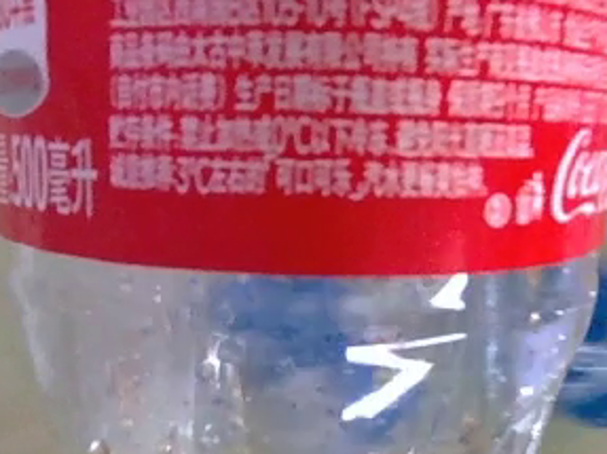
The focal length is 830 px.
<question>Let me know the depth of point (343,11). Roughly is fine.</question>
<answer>5 centimeters</answer>
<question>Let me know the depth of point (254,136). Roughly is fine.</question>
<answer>5 centimeters</answer>
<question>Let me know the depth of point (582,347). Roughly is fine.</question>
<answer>32 centimeters</answer>
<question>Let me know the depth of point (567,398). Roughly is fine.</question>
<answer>33 centimeters</answer>
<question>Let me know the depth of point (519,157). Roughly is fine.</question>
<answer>6 centimeters</answer>
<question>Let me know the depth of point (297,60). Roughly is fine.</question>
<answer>5 centimeters</answer>
